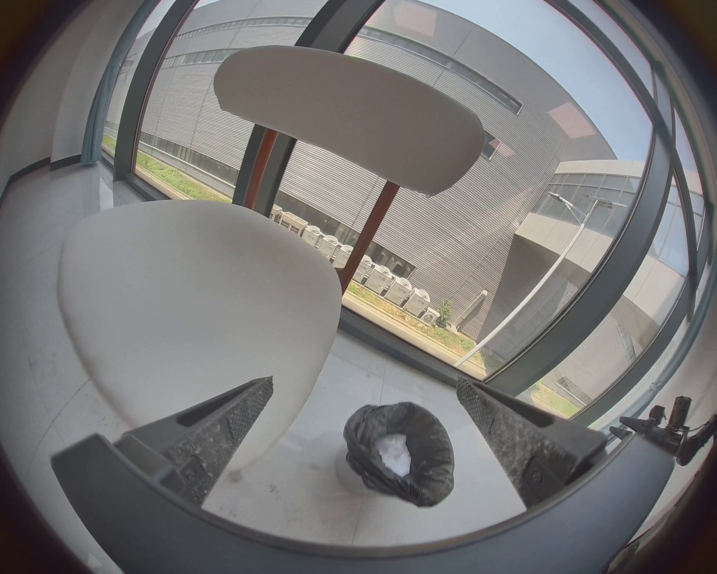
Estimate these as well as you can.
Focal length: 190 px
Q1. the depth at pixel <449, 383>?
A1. 0.873m

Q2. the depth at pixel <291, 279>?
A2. 0.255m

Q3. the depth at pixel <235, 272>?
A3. 0.208m

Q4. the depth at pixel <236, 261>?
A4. 0.223m

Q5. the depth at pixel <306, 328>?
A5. 0.207m

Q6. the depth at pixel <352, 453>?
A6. 0.287m

